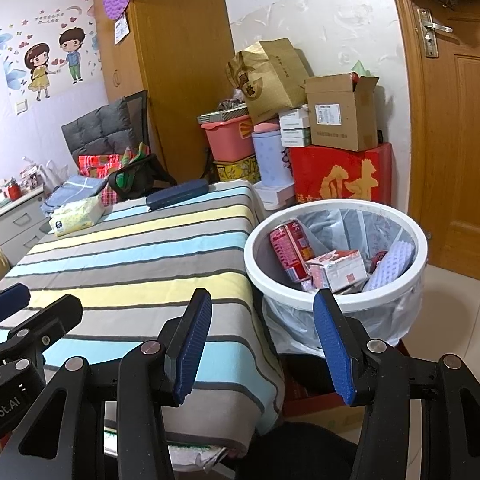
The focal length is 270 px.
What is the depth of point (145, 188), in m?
1.05
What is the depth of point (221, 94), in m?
1.26
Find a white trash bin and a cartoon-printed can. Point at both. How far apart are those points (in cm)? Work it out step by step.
White trash bin: at (368, 227), depth ≈ 40.9 cm
Cartoon-printed can: at (288, 241), depth ≈ 36.4 cm
Gap in the image plane ≈ 13.8 cm
Depth gap = 40.9 - 36.4 = 4.5 cm
Distance = √(gap in the image plane² + depth gap²) = √(13.8² + 4.5²) = 14.5 cm
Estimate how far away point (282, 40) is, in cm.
87.3
